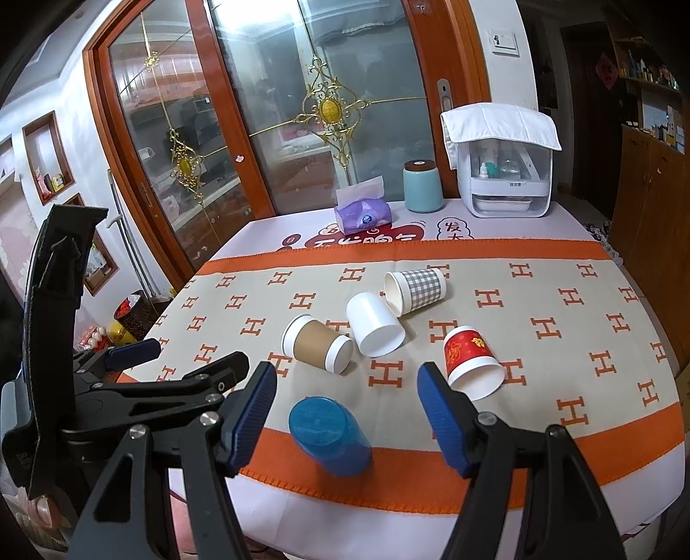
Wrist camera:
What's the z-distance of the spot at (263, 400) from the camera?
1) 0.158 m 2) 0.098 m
2
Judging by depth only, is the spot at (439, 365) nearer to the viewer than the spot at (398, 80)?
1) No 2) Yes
2
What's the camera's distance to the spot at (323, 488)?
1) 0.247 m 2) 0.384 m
1
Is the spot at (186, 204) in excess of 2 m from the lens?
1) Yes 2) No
2
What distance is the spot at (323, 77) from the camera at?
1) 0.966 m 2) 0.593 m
2
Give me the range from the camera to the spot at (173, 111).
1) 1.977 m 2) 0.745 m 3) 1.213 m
2
